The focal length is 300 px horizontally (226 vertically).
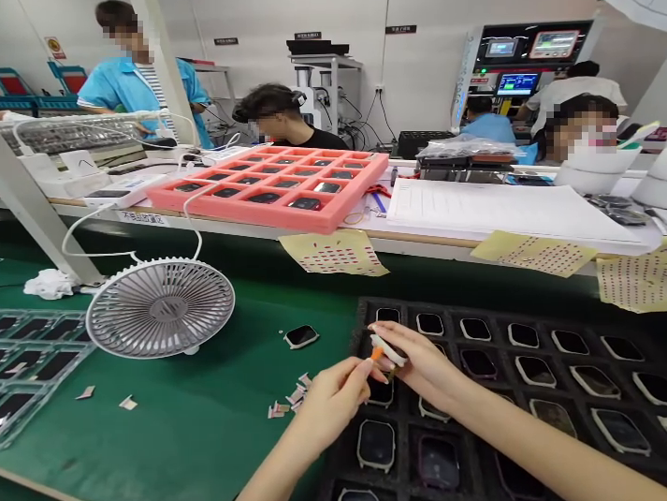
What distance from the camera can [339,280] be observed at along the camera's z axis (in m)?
0.873

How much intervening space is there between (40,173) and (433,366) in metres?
0.714

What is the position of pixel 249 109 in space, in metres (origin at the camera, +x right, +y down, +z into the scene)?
(-0.314, -0.691, 1.019)

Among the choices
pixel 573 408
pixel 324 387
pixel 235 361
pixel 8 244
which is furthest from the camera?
pixel 8 244

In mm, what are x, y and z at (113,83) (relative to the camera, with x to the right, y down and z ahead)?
(-1024, -1020, 1249)

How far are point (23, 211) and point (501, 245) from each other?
0.752 meters

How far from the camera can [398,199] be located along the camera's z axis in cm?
47.7

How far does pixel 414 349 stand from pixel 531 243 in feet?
0.695

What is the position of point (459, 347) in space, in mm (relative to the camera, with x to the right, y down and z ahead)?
(186, 185, 470)

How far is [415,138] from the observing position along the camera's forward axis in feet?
7.567

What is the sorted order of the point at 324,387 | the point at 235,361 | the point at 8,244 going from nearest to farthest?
the point at 324,387, the point at 235,361, the point at 8,244

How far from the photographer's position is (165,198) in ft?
1.489

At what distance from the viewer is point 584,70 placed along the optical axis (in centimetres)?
195.3

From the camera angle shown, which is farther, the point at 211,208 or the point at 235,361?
the point at 235,361

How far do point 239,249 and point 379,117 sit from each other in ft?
9.537

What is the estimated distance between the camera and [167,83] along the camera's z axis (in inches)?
26.63

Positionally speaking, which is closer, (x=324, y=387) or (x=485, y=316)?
(x=324, y=387)

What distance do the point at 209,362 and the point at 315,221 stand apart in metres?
0.335

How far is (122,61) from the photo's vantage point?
47.64 inches

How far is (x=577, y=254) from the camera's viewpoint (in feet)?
1.168

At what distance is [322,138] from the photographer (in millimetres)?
1215

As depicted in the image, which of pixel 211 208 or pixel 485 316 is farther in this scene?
pixel 485 316

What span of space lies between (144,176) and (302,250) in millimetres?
365
